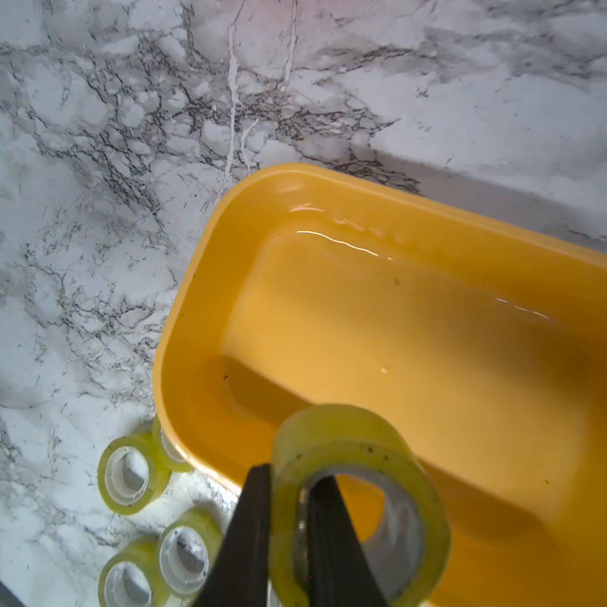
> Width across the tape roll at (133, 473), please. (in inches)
Around 2.0in across.
